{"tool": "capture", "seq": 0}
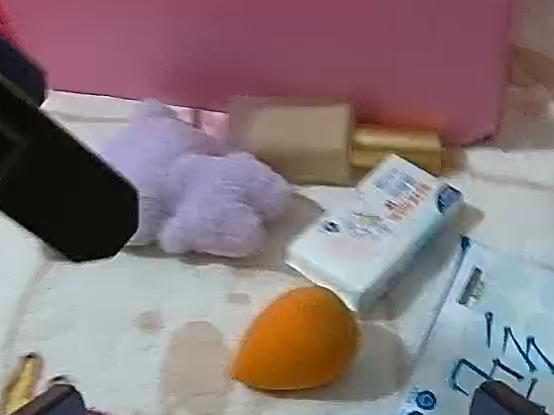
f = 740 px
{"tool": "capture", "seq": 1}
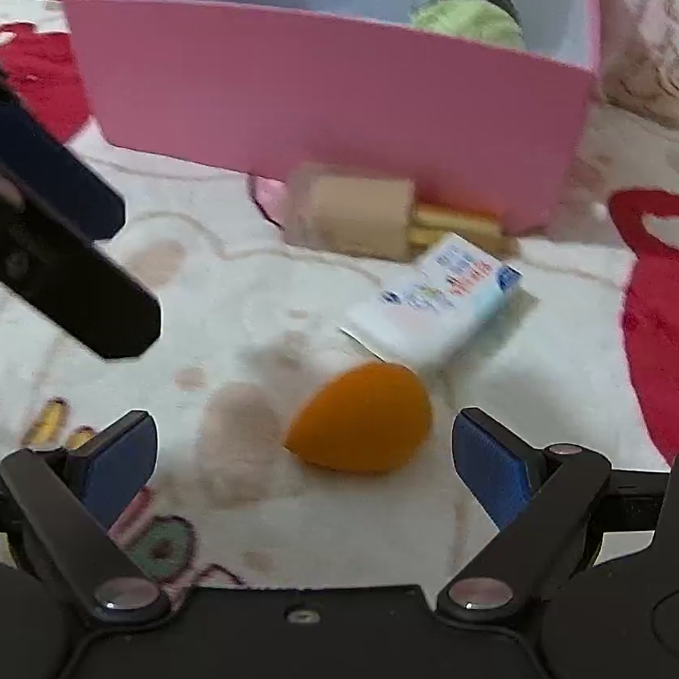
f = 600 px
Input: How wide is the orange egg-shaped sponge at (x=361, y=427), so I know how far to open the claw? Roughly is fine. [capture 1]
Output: 48 millimetres, roughly.
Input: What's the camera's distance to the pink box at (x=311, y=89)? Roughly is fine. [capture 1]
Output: Close to 279 millimetres.
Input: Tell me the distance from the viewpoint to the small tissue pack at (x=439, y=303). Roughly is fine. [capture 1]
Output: 250 millimetres, roughly.
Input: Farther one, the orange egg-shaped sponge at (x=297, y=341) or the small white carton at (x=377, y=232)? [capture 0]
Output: Probably the small white carton.
